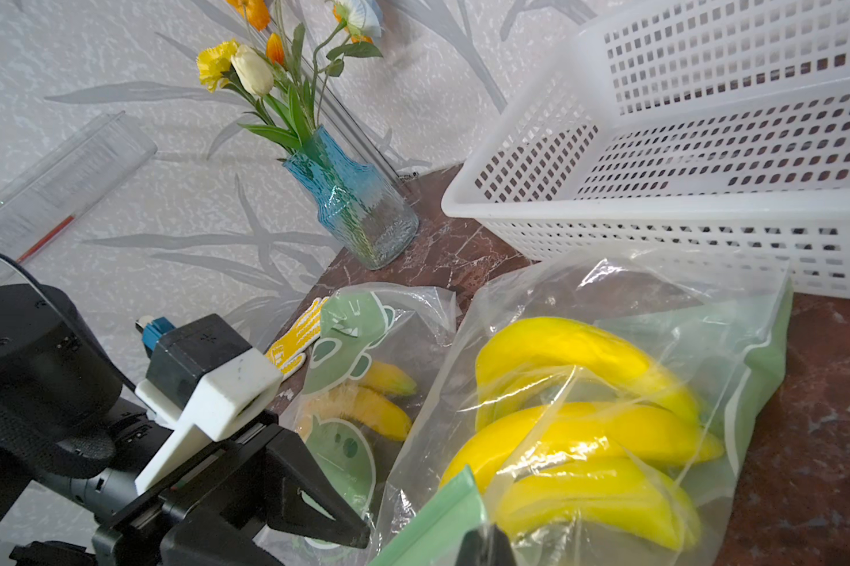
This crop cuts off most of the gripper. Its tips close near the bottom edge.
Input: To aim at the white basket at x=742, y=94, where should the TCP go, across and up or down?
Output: Right 233 mm, up 106 mm.
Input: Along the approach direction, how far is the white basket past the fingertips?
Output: 342 mm.
